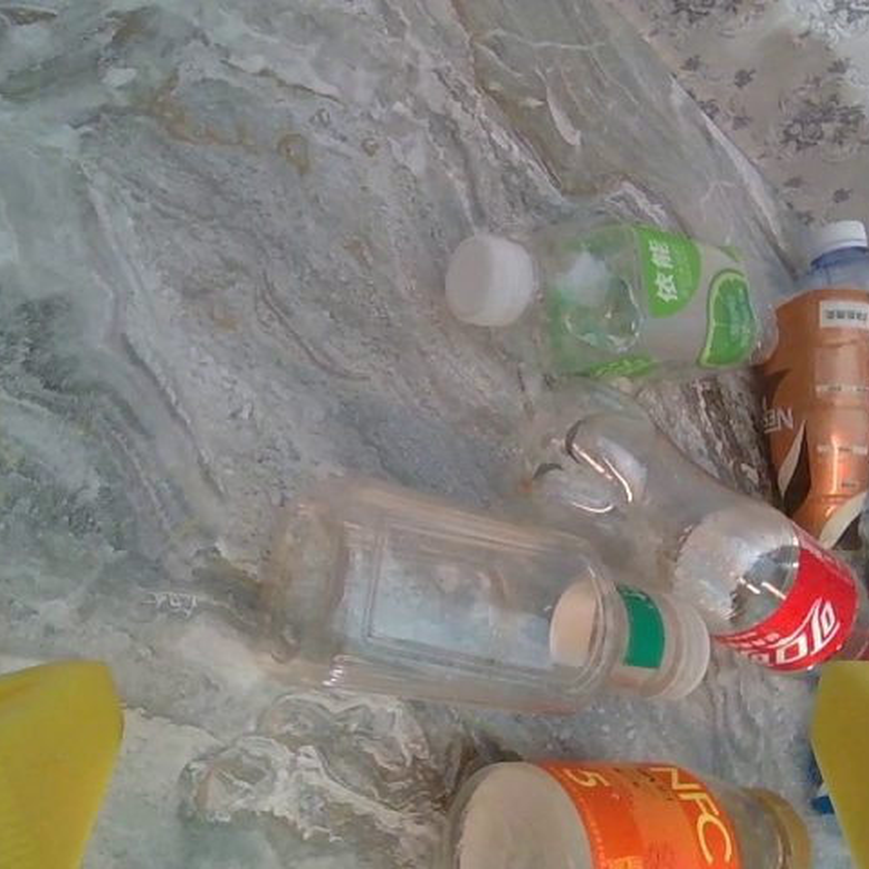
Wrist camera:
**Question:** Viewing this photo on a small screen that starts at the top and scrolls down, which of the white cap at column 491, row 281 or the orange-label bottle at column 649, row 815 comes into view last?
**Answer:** The orange-label bottle.

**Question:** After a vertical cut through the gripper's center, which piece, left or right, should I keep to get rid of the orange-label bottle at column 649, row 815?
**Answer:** Left.

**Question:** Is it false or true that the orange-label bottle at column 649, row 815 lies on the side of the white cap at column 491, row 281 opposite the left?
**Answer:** True.

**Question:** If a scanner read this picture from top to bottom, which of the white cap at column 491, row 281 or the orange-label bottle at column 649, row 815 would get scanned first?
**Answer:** The white cap.

